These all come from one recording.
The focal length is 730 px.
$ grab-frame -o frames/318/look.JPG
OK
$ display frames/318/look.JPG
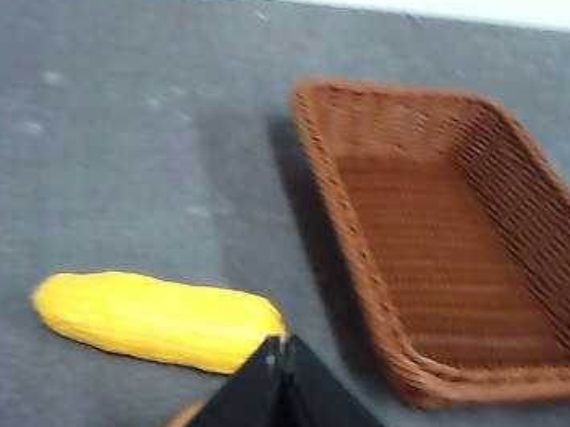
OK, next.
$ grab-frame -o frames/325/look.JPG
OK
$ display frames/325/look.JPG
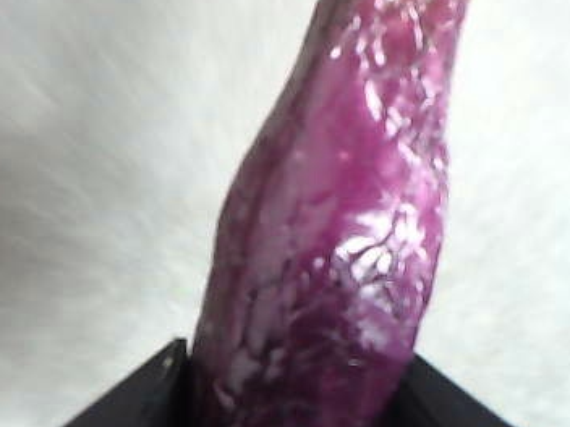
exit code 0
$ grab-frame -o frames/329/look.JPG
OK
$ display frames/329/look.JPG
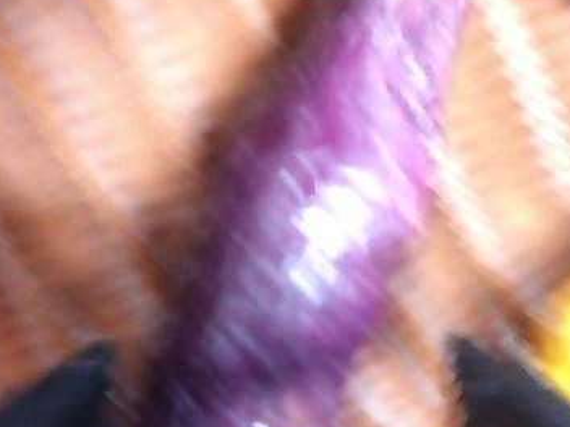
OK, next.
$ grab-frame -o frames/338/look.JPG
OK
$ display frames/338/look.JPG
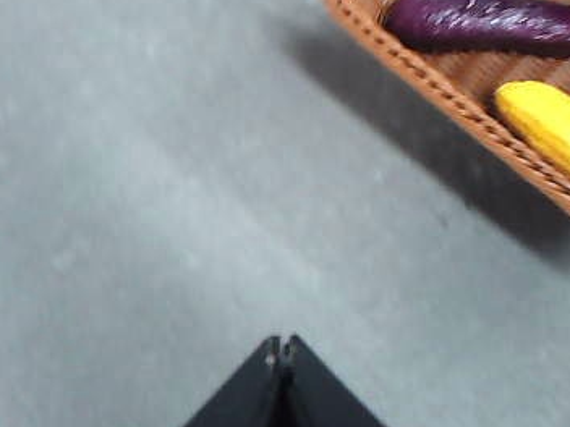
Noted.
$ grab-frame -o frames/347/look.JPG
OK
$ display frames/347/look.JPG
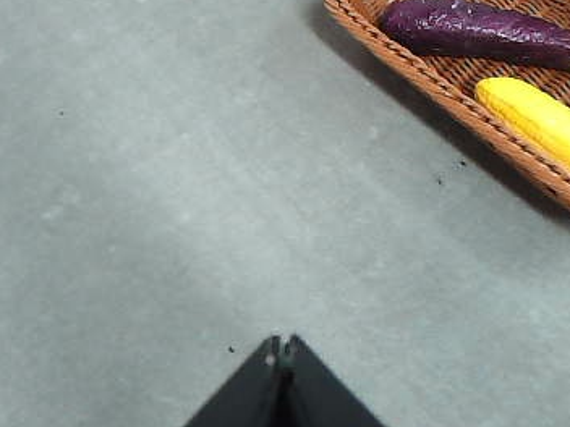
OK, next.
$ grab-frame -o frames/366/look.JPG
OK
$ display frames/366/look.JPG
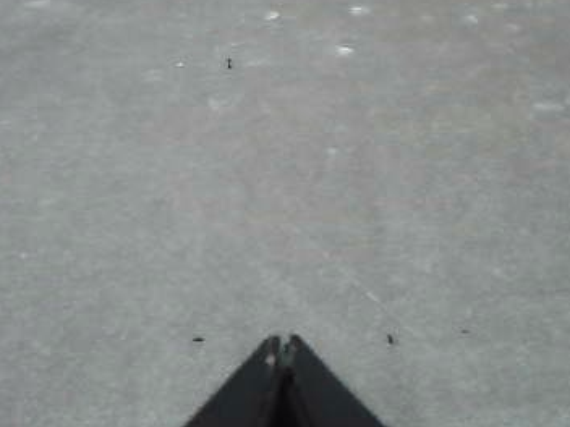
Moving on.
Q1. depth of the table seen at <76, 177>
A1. I'd estimate 0.381 metres.

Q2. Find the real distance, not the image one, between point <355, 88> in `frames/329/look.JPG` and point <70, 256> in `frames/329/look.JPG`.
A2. Looks like 0.074 metres.

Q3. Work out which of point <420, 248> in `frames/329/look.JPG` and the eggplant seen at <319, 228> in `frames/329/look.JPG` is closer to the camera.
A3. The eggplant seen at <319, 228> in `frames/329/look.JPG`, by the look of it.

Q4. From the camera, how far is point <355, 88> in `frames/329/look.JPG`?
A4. Its depth is about 0.151 metres.

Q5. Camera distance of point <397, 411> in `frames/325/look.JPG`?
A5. Depth: 0.110 metres.

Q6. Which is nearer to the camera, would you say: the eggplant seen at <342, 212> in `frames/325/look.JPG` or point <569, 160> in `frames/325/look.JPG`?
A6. That would be the eggplant seen at <342, 212> in `frames/325/look.JPG`.

